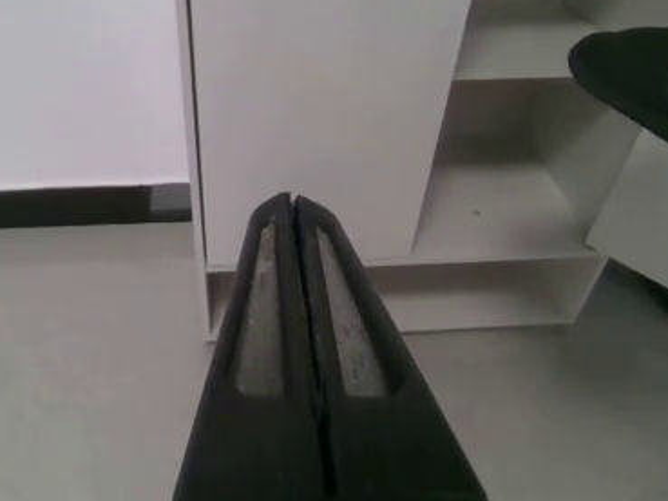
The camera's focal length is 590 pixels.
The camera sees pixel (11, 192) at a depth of seventy-five centimetres.
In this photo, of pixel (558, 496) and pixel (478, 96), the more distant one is pixel (478, 96).
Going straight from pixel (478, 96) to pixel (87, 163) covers fifty-two centimetres.
